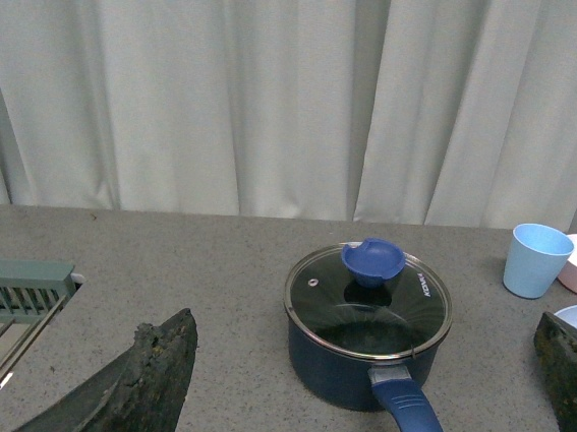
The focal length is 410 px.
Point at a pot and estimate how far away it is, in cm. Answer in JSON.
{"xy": [346, 362], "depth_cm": 34.7}
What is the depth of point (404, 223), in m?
0.72
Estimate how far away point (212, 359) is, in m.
0.44
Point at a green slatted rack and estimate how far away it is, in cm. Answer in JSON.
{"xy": [32, 291], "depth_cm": 55.1}
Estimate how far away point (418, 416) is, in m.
0.28
